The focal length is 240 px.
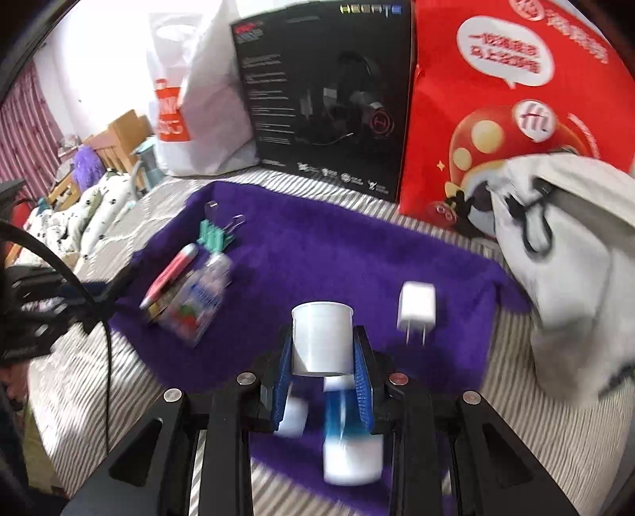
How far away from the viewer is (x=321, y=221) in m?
0.231

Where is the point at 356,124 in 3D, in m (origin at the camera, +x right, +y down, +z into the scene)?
(0.035, -0.150, 0.219)

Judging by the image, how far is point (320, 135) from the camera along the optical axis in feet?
0.825

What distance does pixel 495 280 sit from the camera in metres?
0.159

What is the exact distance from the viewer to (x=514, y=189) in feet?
0.398

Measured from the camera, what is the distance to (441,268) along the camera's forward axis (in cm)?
19.3

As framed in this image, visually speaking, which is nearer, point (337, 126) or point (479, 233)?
point (479, 233)

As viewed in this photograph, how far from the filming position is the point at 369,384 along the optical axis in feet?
0.253

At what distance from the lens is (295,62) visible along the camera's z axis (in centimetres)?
18.4

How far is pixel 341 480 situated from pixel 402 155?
0.900 feet

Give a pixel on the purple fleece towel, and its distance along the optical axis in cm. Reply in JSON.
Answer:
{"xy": [337, 258], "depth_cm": 22.8}

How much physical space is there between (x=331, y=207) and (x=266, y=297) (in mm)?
101

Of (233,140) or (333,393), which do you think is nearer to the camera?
(333,393)

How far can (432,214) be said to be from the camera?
230mm

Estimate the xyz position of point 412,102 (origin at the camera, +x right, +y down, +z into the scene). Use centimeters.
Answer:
(7.8, -14.6, 16.6)

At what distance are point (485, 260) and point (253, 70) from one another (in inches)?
12.49

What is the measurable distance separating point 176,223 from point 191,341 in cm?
14.3

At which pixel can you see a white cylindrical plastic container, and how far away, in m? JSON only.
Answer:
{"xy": [322, 337], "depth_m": 0.104}
